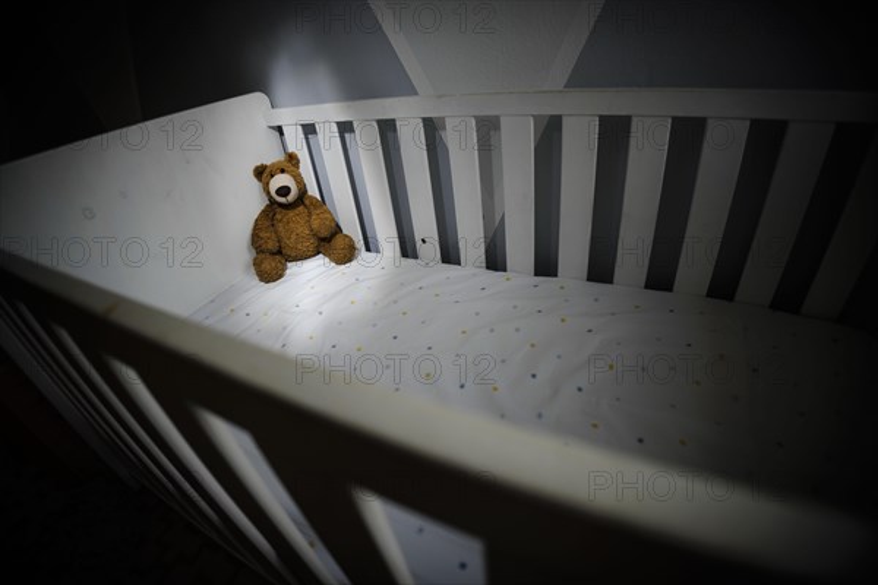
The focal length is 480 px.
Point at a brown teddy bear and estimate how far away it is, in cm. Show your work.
Pixel: (293, 223)
Opposite edges: (271, 163), (306, 258)
Size in pixels = √((306 - 271)² + (258 - 163)²) = 101 px
True size ≈ 22.0 cm
Depth = focal length · true size / size in pixels = 480 · 22.0 / 101 = 104.6 cm
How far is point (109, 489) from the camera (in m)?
0.882
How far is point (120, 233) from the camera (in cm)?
85.1
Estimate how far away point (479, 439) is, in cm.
31.5
